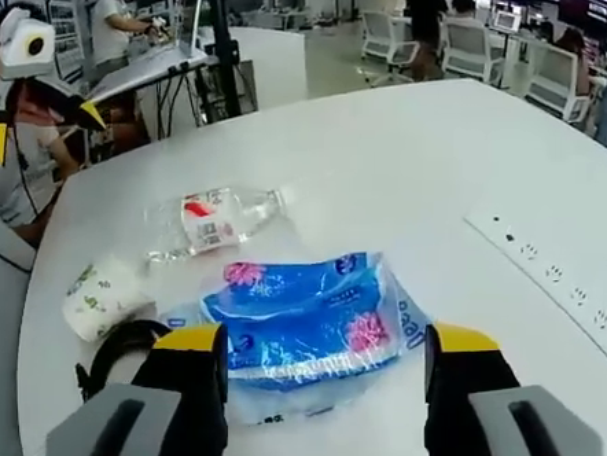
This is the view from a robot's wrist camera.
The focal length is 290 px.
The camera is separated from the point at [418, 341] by 0.19 m.
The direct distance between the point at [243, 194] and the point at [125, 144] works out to 1.55 m.
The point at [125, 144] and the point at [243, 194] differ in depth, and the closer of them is the point at [243, 194].
